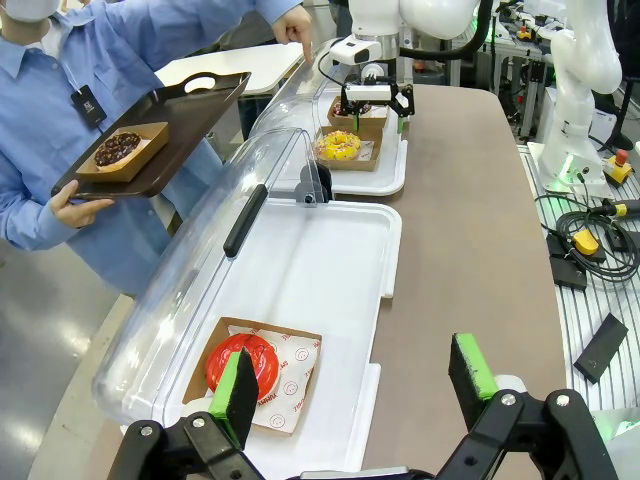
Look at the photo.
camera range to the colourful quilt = No colourful quilt visible.
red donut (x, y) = (265,356)
